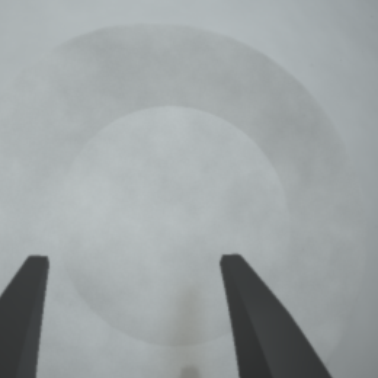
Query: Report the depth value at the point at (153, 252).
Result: 15.3 centimetres.
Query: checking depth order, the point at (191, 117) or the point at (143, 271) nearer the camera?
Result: The point at (143, 271).
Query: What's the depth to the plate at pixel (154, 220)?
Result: 15.8 centimetres.
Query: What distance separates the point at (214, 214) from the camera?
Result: 16.9 centimetres.
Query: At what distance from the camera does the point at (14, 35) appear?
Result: 16.3 centimetres.
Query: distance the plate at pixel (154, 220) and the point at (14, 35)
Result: 15.2 centimetres.
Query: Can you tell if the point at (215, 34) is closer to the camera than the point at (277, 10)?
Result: Yes.
